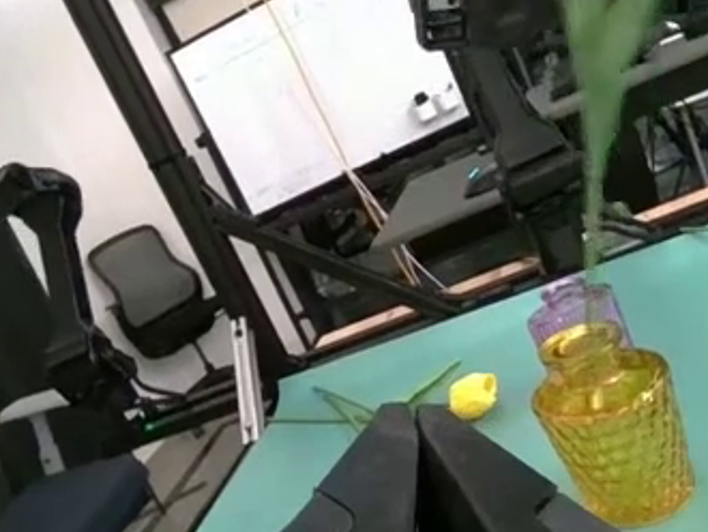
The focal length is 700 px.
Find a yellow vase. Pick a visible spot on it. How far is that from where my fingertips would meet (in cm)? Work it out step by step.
Where the fingertips would meet: at (425, 430), depth ≈ 10.9 cm
Yellow vase: at (606, 406), depth ≈ 35.8 cm
Forward = object depth − fingertip depth = 35.8 − 10.9 = 24.9 cm
Right of the fingertips ≈ 11.7 cm
Down from the fingertips ≈ 3.0 cm
Straight-line distance = √(forward² + right² + down²) = √(24.9² + 11.7² + 3.0²) = 27.7 cm
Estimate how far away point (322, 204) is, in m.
4.252
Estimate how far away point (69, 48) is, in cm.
363.2
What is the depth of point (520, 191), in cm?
70.6
